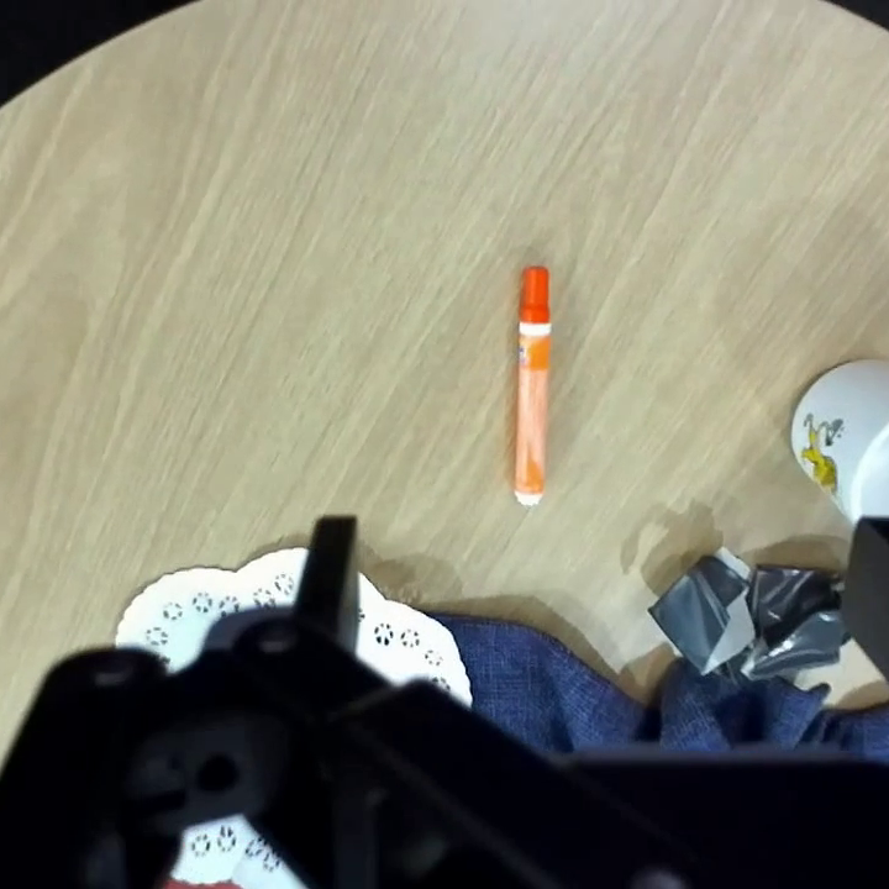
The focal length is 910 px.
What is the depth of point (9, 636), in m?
0.517
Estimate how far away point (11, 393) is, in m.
0.467
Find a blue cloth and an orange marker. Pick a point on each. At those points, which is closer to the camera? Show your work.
Blue cloth: pixel (540, 693), depth ≈ 55.4 cm
Orange marker: pixel (535, 279), depth ≈ 46.3 cm
Comparison: 46.3 < 55.4
Closer: orange marker
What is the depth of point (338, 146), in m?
0.441
